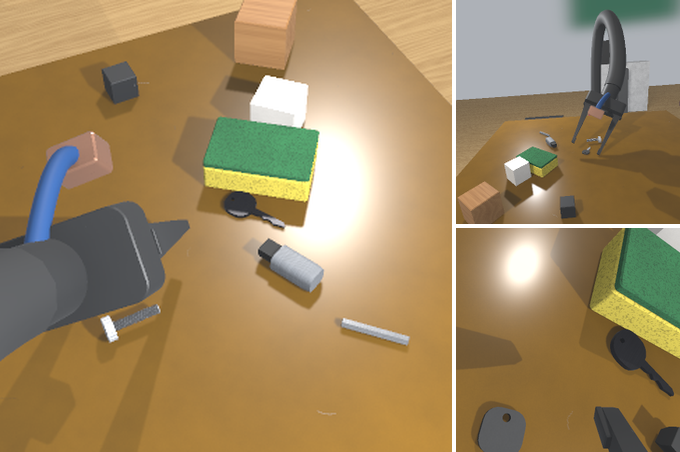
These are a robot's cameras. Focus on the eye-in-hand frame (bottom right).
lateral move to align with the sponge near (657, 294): 8.2 cm right
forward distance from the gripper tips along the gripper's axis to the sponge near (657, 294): 6.0 cm
